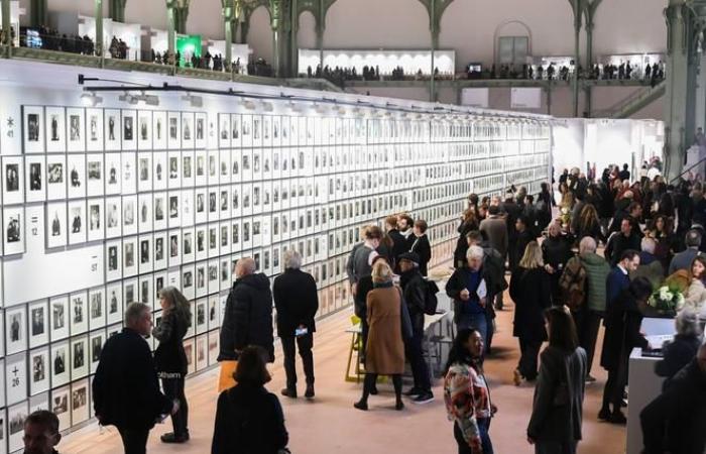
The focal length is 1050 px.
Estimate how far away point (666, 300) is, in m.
10.086
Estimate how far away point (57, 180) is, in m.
9.438
